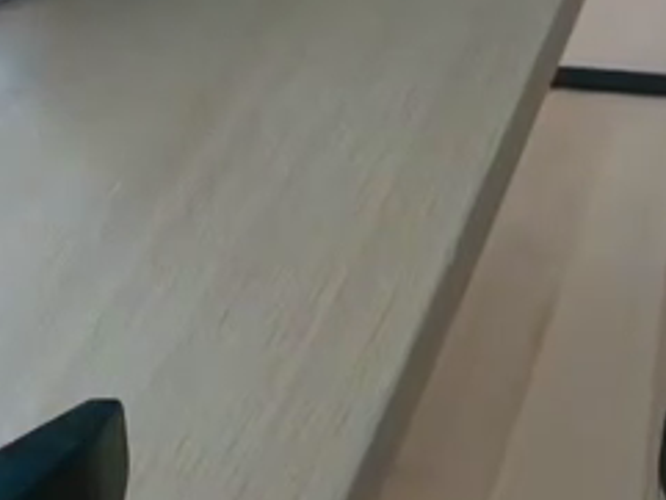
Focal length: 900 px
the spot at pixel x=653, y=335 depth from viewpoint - 28.5 cm
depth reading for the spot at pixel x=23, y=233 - 17.0 cm
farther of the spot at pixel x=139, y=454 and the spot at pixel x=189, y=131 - the spot at pixel x=189, y=131
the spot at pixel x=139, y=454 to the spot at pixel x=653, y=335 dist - 20.1 cm
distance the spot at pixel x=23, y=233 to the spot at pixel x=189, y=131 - 3.7 cm
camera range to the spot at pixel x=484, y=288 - 31.2 cm
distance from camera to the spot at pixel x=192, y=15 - 20.0 cm
